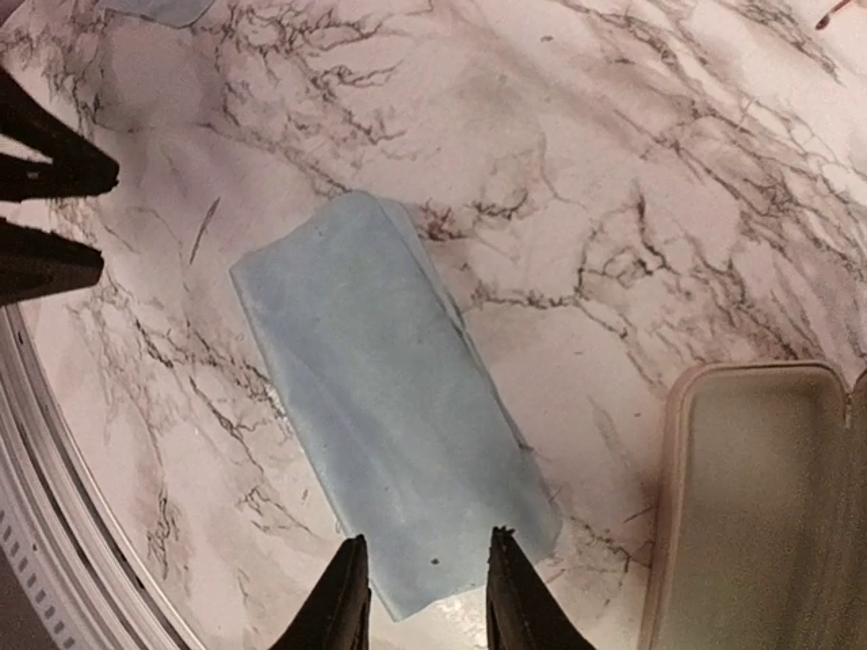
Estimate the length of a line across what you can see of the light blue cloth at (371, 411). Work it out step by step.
Real size ≈ 6.9 cm
Opposite edges: (303, 446), (480, 357)
Size in pixels = √((480 − 303)² + (446 − 357)²) = 198 px
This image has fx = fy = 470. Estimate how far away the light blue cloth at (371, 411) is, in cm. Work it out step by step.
Depth = focal length × real size / size in pixels = 470 × 6.9 / 198 = 16.4 cm
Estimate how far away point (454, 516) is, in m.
0.145
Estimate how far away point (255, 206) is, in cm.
17.2
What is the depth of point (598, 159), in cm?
15.1
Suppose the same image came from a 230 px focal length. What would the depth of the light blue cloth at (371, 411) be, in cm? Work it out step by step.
Depth = focal length × real size / size in pixels = 230 × 6.9 / 198 = 8.0 cm
